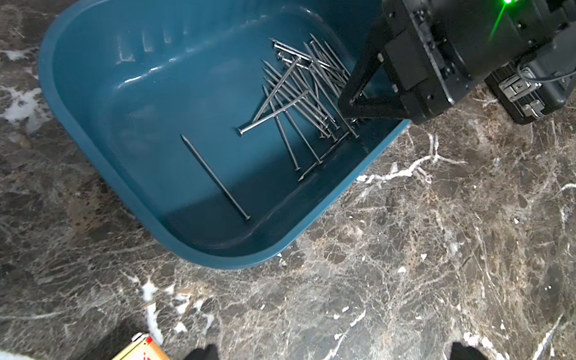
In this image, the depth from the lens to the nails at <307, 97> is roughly 29.2 centimetres.
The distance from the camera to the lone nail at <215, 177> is 24.6 centimetres.
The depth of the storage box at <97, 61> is 21.5 centimetres.
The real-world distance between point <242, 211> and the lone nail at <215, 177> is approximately 3.1 centimetres.
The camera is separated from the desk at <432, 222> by 30.3 centimetres.
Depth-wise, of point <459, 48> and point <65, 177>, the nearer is point <459, 48>.
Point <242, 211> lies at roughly 24.4 centimetres from the camera.
